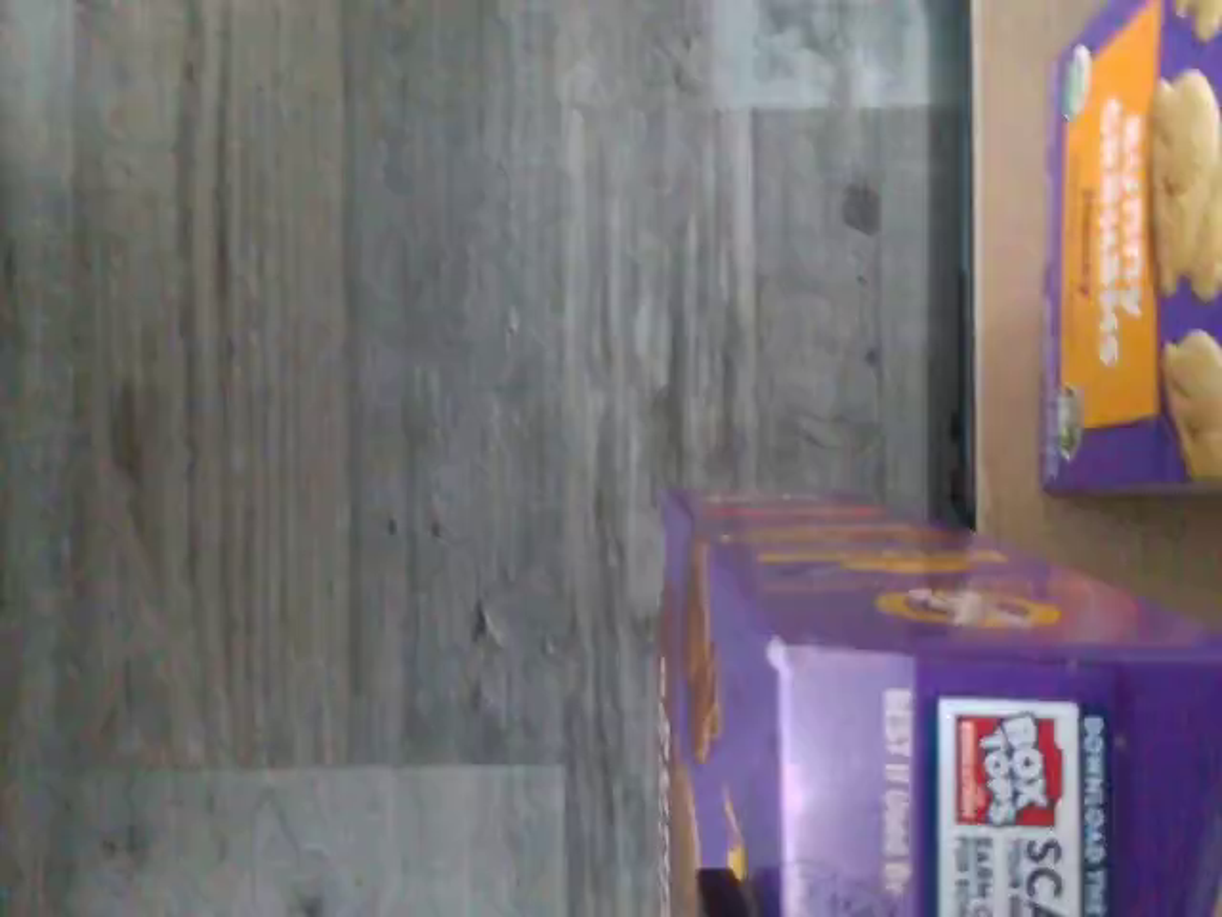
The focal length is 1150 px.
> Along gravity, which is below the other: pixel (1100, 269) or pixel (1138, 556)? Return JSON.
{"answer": "pixel (1138, 556)"}
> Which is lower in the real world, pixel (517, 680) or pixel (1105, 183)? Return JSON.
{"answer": "pixel (517, 680)"}
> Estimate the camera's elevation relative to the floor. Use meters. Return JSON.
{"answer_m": 0.440}
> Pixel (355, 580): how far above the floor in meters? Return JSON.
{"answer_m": 0.000}
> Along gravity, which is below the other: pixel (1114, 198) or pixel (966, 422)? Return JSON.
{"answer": "pixel (966, 422)"}
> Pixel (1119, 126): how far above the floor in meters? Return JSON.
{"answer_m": 0.131}
